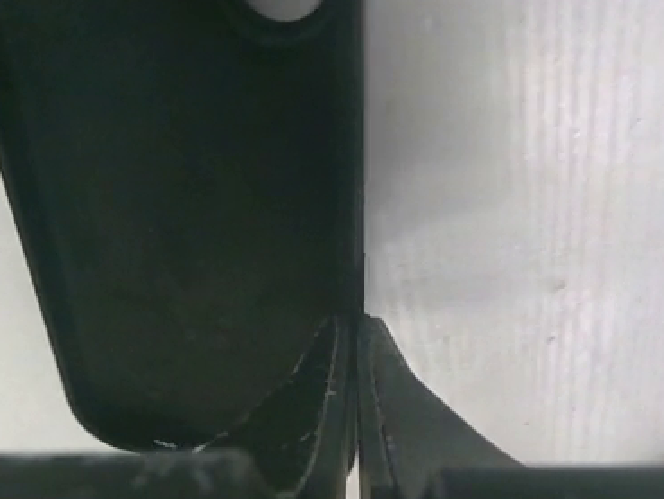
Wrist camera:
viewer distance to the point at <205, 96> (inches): 5.7
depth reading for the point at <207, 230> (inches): 6.3
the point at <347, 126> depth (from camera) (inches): 5.7
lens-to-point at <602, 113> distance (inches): 5.6
